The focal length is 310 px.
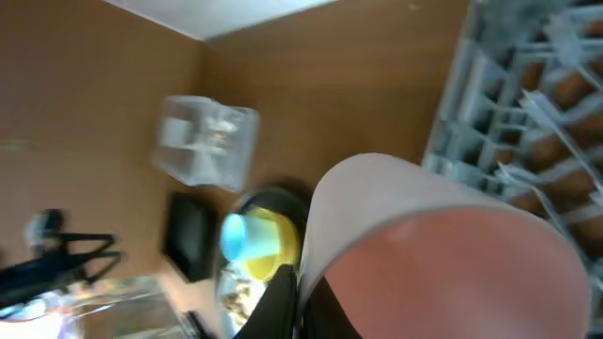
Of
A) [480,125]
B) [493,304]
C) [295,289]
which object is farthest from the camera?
[480,125]

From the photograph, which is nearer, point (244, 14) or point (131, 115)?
point (244, 14)

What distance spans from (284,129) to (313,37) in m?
0.189

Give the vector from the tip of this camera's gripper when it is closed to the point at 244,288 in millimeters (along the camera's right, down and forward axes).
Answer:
(-106, 201, 503)

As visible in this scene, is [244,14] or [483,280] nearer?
[483,280]

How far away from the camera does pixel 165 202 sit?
97.1 centimetres

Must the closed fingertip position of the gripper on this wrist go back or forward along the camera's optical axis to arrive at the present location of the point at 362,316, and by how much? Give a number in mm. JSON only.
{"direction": "forward", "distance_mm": 29}

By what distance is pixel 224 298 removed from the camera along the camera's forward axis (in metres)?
0.663

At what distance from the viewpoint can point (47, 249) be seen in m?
0.501

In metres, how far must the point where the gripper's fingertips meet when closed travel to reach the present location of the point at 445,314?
0.062

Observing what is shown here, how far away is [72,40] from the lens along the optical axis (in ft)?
2.525

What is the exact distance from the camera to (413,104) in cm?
39.3

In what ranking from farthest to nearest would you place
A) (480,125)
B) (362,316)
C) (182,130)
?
(182,130) > (480,125) > (362,316)

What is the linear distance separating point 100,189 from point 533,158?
98.1cm

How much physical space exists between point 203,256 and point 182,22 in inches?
26.11

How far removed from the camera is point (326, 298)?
70 mm

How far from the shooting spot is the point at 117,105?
2.799 ft

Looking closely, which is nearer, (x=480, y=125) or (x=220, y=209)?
(x=480, y=125)

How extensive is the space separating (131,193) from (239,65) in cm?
50.0

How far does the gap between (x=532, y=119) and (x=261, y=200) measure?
47.6cm

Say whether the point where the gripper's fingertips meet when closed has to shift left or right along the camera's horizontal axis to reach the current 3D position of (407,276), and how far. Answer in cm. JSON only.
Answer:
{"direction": "right", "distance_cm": 4.6}

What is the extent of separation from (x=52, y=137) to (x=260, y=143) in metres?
0.556

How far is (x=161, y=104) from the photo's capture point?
36.42 inches

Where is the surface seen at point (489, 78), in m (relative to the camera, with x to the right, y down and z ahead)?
(0.186, -0.088, 0.296)

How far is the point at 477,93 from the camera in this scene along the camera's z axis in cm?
29.9

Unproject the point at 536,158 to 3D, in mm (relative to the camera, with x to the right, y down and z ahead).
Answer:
(212, -9, 270)

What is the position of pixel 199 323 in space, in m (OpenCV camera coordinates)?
(-0.253, 0.395, 0.773)
